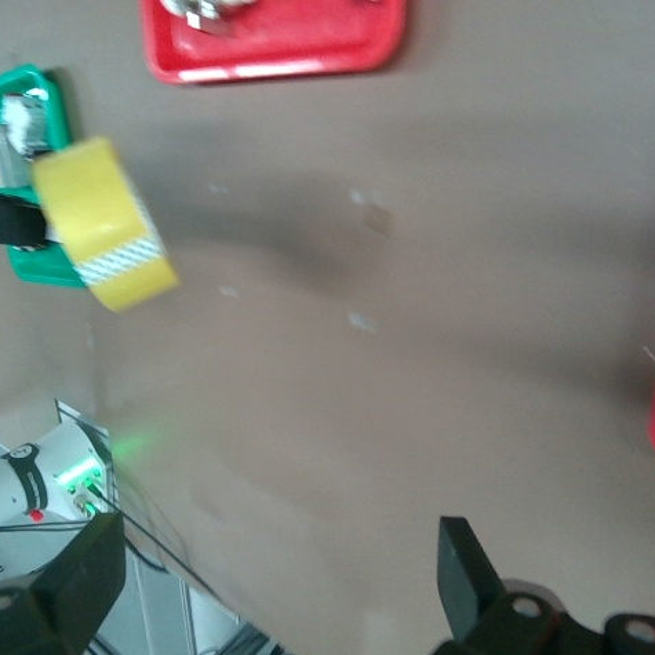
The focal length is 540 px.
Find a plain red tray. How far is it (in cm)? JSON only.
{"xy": [293, 37], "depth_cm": 52.1}
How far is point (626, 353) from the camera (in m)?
0.424
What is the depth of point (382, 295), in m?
0.551
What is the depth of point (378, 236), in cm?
53.2
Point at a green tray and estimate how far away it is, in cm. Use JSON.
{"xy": [47, 268], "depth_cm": 94.8}
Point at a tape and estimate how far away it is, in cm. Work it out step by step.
Pixel: (95, 213)
Edge pixels: (63, 151), (143, 301)
Size in the image = √((143 - 63)² + (301 - 151)²) = 170 px
Actual size ≈ 9.5 cm
Depth = focal length · actual size / size in the image = 540 · 9.5 / 170 = 30.2 cm
